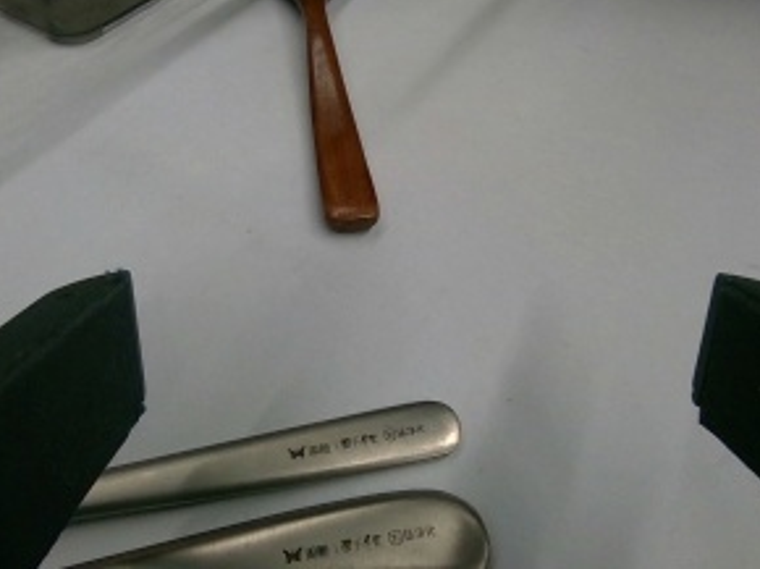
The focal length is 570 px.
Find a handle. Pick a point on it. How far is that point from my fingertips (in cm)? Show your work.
Where the fingertips would meet: pixel (415, 292), depth ≈ 11.4 cm
Handle: pixel (402, 433), depth ≈ 12.5 cm
Forward = object depth − fingertip depth = 12.5 − 11.4 = 1.1 cm
Right of the fingertips ≈ -0.2 cm
Down from the fingertips ≈ 3.2 cm
Total distance = √(forward² + right² + down²) = √(1.1² + (-0.2)² + 3.2²) = 3.4 cm
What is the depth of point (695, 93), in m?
0.226
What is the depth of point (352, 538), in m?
0.109
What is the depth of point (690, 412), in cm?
13.9
